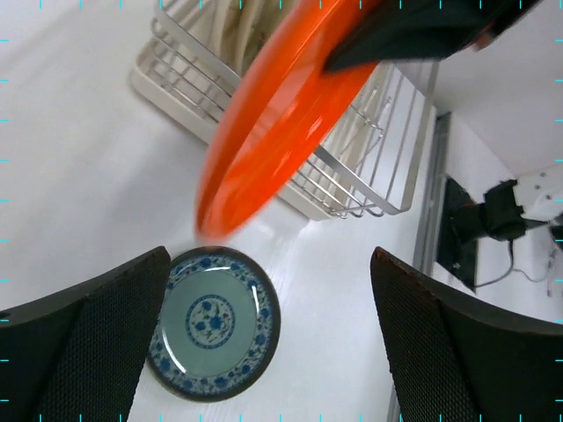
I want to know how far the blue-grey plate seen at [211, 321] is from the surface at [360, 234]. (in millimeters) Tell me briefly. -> Close to 264 mm.
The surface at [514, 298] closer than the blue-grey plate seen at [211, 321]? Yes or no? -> No
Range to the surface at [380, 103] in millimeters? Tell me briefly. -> About 551 mm.
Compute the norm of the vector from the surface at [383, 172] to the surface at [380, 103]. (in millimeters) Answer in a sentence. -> I'd say 113 mm.
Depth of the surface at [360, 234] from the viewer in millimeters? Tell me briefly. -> Looks like 520 mm.
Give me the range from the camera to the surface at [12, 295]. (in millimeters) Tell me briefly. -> 278 mm.
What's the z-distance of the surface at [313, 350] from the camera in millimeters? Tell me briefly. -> Around 420 mm.
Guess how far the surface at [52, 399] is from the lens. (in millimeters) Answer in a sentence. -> The camera is 74 mm from the surface at [52, 399].
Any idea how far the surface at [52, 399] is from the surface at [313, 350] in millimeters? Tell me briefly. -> Roughly 379 mm in a straight line.
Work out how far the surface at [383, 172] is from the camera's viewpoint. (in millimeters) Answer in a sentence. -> It's 590 mm away.
